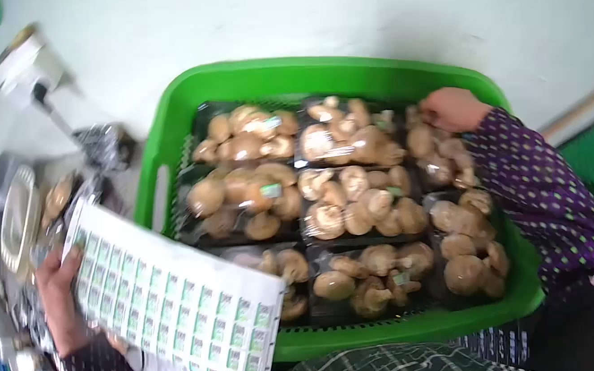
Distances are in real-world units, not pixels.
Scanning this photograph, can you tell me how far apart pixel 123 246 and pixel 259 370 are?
0.196 meters

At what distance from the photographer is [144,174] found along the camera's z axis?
355 mm

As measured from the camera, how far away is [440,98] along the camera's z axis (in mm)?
361

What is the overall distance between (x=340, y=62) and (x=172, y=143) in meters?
0.294

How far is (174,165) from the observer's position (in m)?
0.423

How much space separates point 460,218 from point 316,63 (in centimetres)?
33.0

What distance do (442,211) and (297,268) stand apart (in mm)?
235

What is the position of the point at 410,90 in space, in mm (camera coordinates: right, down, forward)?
(199, -177, 451)

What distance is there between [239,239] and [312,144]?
18.2 cm

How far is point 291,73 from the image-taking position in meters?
0.465

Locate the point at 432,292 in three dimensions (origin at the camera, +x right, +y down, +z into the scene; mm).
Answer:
(216, 178, 387)

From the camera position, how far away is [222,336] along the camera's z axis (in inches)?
9.49

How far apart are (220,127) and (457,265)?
0.449 m

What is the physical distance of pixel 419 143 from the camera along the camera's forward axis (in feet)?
1.431

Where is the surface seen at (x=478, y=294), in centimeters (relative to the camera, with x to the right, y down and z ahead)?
(26.6, 16.6, 32.3)

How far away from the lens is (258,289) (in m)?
0.263

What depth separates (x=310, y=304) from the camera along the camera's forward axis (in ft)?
1.194

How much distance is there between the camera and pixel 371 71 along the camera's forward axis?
1.477 feet
